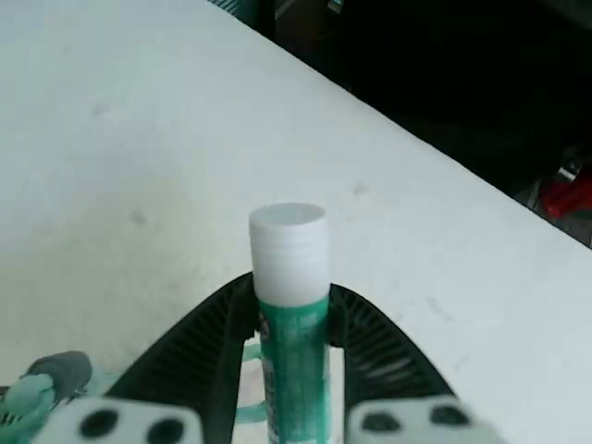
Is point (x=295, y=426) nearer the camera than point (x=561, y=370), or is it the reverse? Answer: point (x=295, y=426)
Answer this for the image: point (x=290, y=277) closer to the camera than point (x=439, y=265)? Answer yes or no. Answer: yes
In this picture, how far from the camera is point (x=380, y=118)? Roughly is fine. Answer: 0.48 metres
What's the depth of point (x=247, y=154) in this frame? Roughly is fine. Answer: 0.43 metres
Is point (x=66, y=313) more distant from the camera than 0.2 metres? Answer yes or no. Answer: yes
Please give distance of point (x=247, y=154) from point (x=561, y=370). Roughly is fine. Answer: 0.38 metres
